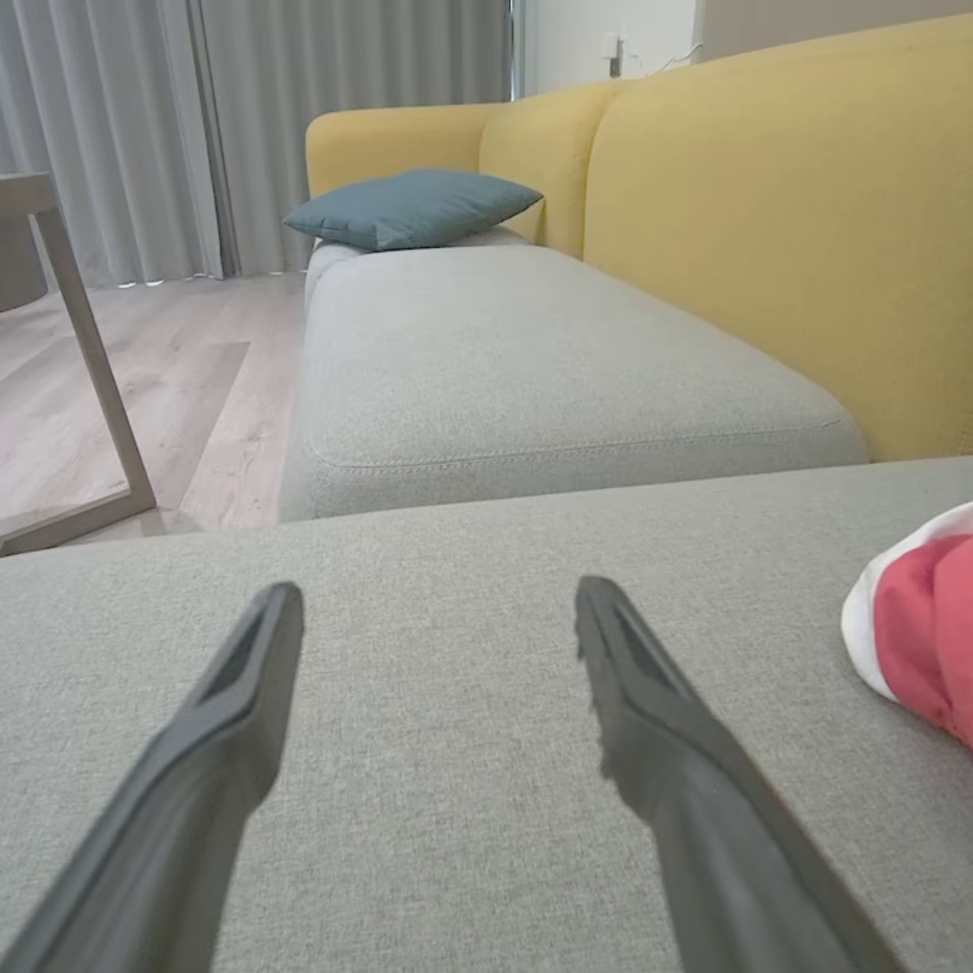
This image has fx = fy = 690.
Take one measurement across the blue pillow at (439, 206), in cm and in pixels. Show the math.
Actual size ≈ 65.2 cm
Endpoints: (285, 219), (540, 199)
Apparent size = √((540 - 285)² + (219 - 199)²) = 256 px
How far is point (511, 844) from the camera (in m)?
0.225
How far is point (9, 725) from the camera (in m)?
0.293
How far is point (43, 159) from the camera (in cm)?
316.2
